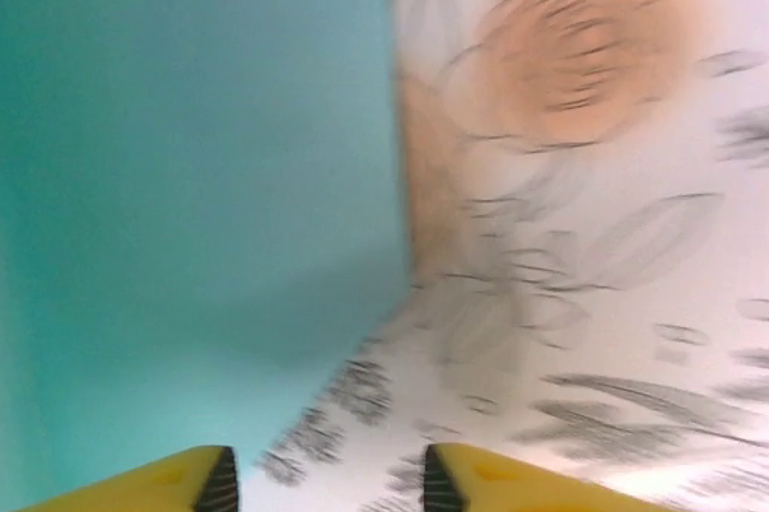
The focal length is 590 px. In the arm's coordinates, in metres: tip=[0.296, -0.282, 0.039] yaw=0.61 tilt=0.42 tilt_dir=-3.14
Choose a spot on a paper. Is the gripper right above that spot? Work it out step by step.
Paper: at (133, 162)
Where the gripper would land: (370, 404)
Error right in the image ≈ -0.044 m
Error up in the image ≈ 0.047 m
Image right, in the arm's axes = (cos(yaw), sin(yaw)) = (cos(0.61), sin(0.61)) = (0.820, 0.573)
Image up, in the arm's axes = (-sin(yaw), cos(yaw)) = (-0.573, 0.820)
Move = error right × image right + error up × image up = -0.044 × (0.820, 0.573) + 0.047 × (-0.573, 0.820) = (-0.063, 0.013) m
New position = tip + move = (0.296, -0.282) + (-0.063, 0.013) = (0.233, -0.269) m
Distance to move = √((-0.063)² + 0.013²) = 0.064 m
Lined up (within 0.02 m)? 0.064 ≥ 0.02, so no
